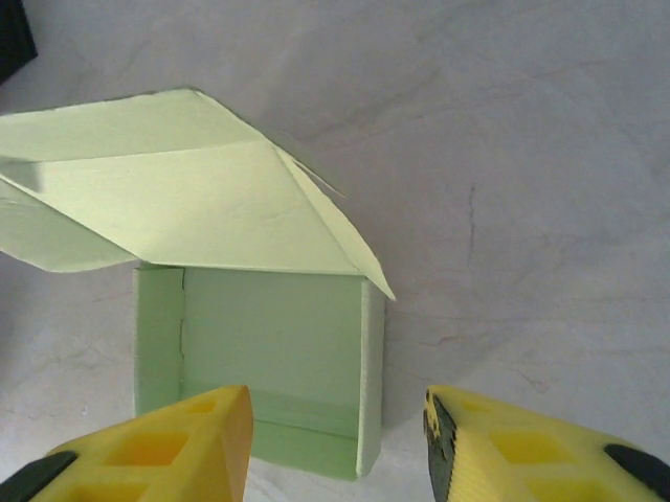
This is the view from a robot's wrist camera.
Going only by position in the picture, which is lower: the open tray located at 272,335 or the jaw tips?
In the picture, the jaw tips appear lower than the open tray located at 272,335.
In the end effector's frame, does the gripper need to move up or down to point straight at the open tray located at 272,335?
You'd move down.
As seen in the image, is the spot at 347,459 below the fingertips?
Yes.
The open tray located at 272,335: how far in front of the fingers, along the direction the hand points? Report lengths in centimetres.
The open tray located at 272,335 is 14.8 cm ahead.
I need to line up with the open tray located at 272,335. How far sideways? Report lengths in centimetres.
Something like 4.0 cm left.
